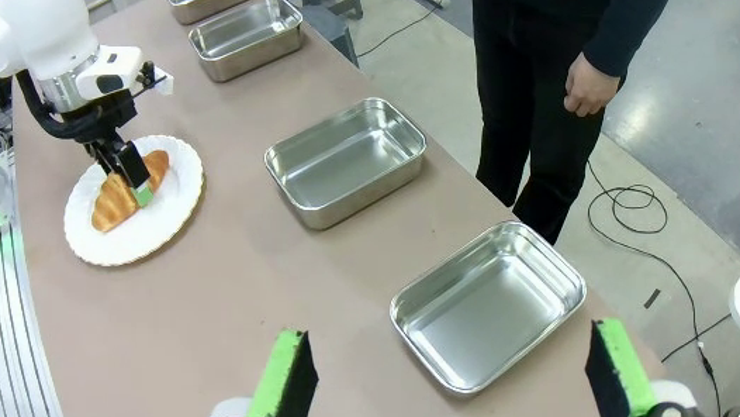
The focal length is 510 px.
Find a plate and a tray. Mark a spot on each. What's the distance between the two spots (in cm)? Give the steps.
Plate: at (152, 226), depth ≈ 59.7 cm
Tray: at (471, 317), depth ≈ 54.4 cm
Difference across the image ≈ 41.6 cm
Depth difference = 59.7 - 54.4 = 5.3 cm
Straight-line distance = sqrt(difference across the image^2 + depth difference^2) = sqrt(41.6^2 + 5.3^2) = 41.9 cm
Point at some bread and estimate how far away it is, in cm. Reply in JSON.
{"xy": [116, 204], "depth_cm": 59.1}
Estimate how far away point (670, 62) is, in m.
2.29
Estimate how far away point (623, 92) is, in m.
2.14
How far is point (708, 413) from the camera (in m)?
1.25
